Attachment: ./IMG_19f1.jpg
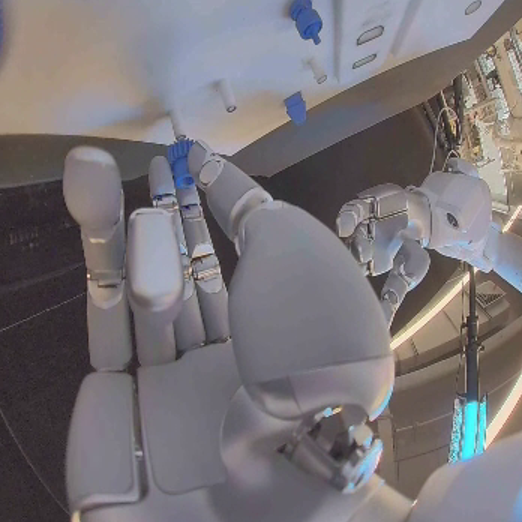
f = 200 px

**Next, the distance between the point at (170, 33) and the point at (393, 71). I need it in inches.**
10.9

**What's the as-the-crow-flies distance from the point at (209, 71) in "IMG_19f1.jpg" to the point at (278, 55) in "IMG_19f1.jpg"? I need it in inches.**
2.0

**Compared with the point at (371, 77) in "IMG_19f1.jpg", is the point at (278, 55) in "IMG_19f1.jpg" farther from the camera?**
no

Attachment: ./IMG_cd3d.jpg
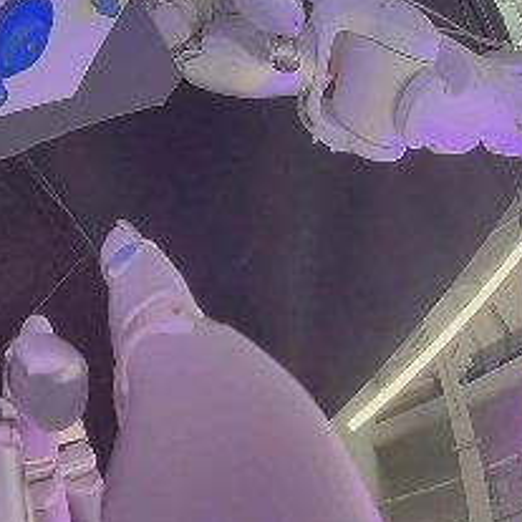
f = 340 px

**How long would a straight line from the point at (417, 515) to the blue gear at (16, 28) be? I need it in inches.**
133.4

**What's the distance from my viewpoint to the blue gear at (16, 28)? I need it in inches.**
7.2

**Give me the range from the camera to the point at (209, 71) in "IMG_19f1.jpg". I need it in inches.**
3.9

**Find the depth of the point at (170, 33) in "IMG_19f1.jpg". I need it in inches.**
2.4

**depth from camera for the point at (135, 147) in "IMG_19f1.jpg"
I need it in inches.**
5.6

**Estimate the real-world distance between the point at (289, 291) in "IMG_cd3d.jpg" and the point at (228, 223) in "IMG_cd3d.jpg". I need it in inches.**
10.8

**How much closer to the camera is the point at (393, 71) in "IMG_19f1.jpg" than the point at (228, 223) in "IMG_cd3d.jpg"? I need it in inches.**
35.8

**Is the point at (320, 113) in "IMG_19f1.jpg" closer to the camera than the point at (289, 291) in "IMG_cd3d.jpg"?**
yes

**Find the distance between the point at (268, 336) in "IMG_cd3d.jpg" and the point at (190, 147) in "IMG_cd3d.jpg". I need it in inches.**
22.1

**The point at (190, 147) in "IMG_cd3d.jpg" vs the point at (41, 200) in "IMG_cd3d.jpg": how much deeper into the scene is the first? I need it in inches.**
9.2

